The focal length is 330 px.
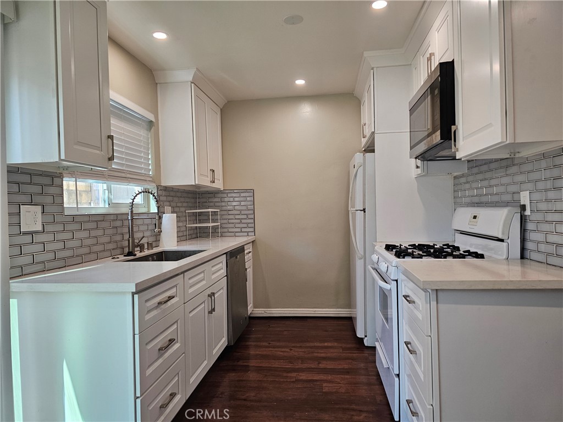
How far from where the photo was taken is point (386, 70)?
2766 mm

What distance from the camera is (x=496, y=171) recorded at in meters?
1.96

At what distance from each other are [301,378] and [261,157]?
238 centimetres

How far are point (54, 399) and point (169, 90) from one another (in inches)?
98.2

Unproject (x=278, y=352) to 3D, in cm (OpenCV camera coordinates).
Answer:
(-3, 122, 285)

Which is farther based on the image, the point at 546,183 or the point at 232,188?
the point at 232,188

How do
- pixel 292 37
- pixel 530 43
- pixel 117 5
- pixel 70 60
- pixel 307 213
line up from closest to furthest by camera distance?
pixel 530 43 < pixel 70 60 < pixel 117 5 < pixel 292 37 < pixel 307 213

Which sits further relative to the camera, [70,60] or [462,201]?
[462,201]

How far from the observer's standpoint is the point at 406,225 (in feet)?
8.98

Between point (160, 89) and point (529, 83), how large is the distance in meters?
2.79

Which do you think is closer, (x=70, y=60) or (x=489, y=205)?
(x=70, y=60)

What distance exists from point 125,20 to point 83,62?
74 cm

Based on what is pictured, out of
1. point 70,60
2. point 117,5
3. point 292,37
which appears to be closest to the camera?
point 70,60

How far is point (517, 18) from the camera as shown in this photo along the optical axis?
4.22ft

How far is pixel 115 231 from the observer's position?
7.77ft

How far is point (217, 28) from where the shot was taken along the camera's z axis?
7.53 ft

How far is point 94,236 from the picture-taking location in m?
2.15

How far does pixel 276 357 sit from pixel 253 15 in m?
2.57

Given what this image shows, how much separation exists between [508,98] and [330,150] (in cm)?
249

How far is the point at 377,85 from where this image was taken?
2.77 metres

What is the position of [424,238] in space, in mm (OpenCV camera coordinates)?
(1165, 227, 2697)

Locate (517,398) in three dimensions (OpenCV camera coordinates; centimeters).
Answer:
(90, 72, 126)

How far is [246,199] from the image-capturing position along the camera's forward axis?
3.90 meters
